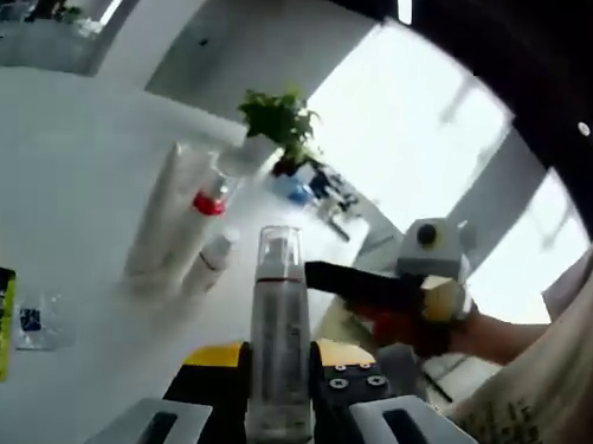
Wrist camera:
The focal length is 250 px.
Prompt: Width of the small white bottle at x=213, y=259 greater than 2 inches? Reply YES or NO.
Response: NO

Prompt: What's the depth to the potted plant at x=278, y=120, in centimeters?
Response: 93.1

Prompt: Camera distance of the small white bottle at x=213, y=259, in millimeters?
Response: 254

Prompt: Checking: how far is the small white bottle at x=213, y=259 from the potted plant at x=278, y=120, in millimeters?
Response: 836

